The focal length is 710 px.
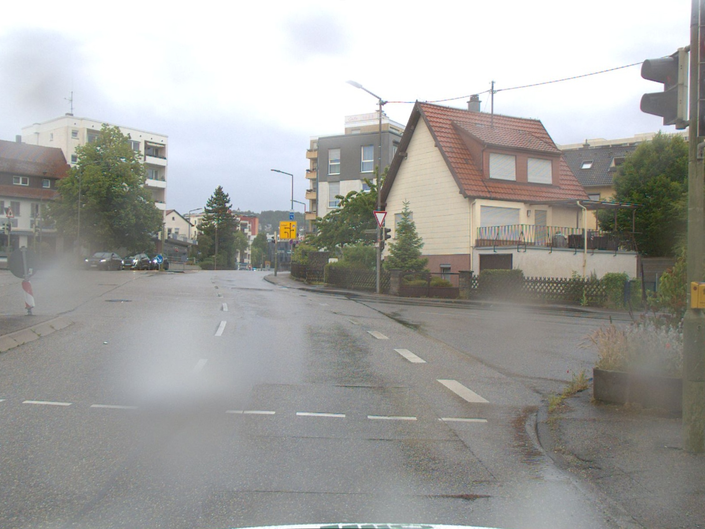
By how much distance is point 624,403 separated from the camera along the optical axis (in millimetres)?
7265

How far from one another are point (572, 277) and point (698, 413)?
26964 mm

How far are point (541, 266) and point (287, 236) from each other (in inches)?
1361

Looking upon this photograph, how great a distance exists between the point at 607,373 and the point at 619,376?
12 cm

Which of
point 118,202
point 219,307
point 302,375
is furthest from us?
point 118,202

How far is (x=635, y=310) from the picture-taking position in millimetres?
7697

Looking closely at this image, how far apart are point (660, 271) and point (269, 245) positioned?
32.6 m

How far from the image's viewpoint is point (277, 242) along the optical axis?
62235mm

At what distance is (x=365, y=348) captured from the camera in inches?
481

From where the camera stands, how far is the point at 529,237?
113 feet

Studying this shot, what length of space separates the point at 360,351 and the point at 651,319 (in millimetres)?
5018

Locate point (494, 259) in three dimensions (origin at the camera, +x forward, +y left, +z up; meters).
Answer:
(31.88, -6.35, 0.22)

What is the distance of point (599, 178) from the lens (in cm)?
5395

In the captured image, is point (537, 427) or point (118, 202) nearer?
point (537, 427)

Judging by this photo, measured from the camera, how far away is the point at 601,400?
7.46 m

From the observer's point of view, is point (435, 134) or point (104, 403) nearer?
point (104, 403)

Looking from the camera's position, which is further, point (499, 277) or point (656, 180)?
point (656, 180)

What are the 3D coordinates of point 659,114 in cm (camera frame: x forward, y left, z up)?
(603, -258, 120)

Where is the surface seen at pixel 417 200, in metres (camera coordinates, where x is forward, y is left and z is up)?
(36.54, -3.35, 3.11)

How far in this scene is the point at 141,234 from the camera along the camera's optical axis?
7566 centimetres

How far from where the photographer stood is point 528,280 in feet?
89.9

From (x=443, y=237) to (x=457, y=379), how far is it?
1003 inches

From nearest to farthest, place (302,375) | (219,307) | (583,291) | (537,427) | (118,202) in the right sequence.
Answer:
(537,427), (302,375), (219,307), (583,291), (118,202)
